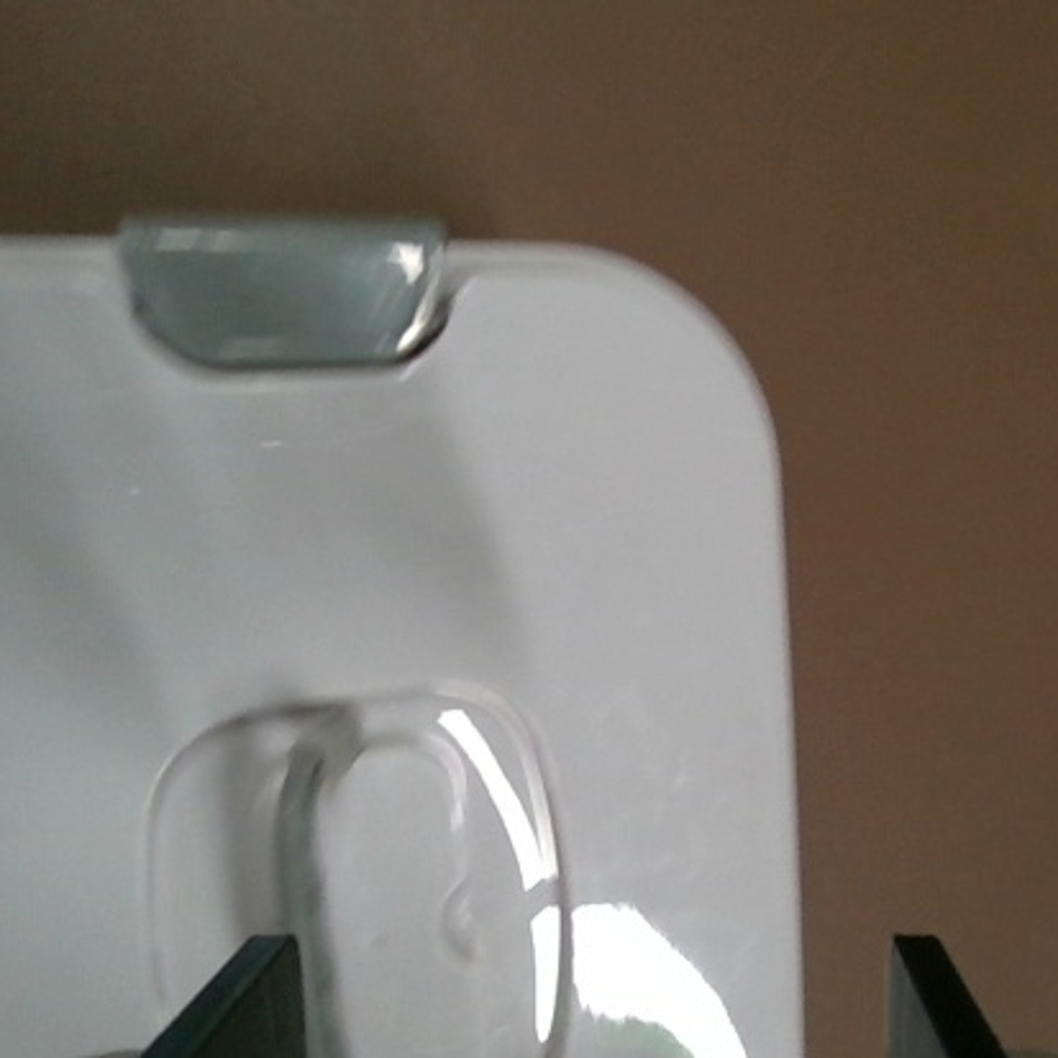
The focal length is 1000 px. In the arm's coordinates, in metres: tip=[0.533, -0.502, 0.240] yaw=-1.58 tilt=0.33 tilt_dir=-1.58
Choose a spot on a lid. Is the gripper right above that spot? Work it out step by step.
Lid: at (393, 659)
Spot straight below the gripper: (493, 827)
Gap right in the image ~ -0.024 m
Gap up in the image ~ 0.047 m
Image right, in the arm's axes = (cos(yaw), sin(yaw)) = (cos(-1.58), sin(-1.58)) = (-0.009, -1.000)
Image up, in the arm's axes = (-sin(yaw), cos(yaw)) = (1.000, -0.009)
Move = gap right * image right + gap up * image up = -0.024 * (-0.009, -1.000) + 0.047 * (1.000, -0.009) = (0.047, 0.024) m
Target = tip + move = (0.533, -0.502) + (0.047, 0.024) = (0.580, -0.478) m
Length of the move = sqrt(0.047**2 + 0.024**2) = 0.053 m
Lined up (within 0.02 m)? 0.053 >= 0.02, so no
